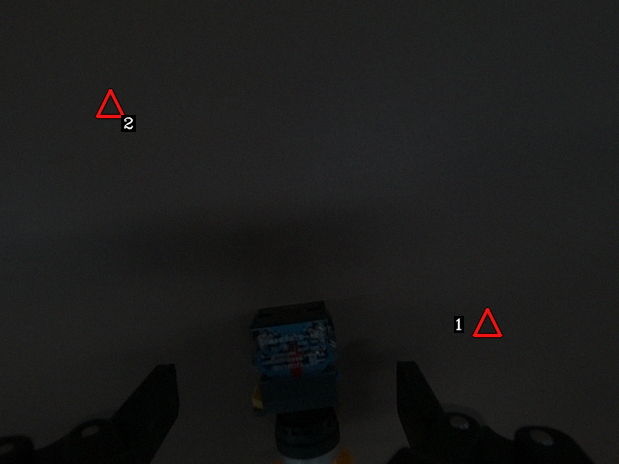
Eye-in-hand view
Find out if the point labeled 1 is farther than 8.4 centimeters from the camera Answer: yes
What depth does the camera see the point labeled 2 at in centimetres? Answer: The camera is 16.9 centimeters from the point labeled 2.
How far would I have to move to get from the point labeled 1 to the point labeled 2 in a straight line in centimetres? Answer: About 20.6 centimeters.
